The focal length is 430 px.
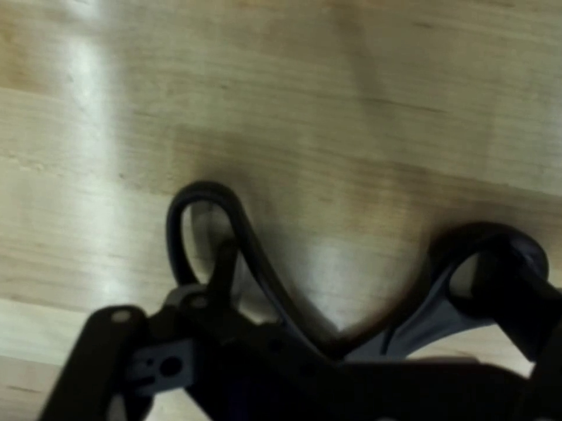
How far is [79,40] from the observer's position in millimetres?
132

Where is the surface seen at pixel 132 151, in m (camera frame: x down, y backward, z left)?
(-0.020, -0.143, 0.050)

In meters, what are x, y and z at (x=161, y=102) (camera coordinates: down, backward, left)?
(-0.035, -0.138, 0.038)

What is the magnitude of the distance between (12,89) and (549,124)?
0.173 metres

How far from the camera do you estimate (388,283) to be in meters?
0.157

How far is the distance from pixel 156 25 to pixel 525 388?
5.19 inches

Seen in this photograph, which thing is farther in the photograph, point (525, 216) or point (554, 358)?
point (525, 216)

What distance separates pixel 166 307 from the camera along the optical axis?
118 millimetres

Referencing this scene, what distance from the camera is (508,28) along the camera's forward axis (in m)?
0.131

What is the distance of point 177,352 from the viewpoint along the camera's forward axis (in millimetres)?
111

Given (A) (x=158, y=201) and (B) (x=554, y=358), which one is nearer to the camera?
(B) (x=554, y=358)

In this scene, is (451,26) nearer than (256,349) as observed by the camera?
No

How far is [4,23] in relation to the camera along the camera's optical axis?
13.1 centimetres

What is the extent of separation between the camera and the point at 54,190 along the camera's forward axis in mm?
147

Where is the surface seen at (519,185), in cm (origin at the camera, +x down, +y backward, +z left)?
(-0.9, -14.5, -8.0)

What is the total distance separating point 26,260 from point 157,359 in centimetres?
7.9

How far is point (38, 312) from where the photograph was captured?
163 mm

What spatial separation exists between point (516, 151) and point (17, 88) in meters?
0.163

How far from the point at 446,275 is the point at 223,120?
9.2 centimetres

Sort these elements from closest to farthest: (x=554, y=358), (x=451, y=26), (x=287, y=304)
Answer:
(x=554, y=358)
(x=451, y=26)
(x=287, y=304)

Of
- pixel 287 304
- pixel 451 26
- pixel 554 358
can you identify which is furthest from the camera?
pixel 287 304

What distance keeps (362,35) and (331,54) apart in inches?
0.42

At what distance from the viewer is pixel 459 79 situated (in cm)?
13.5
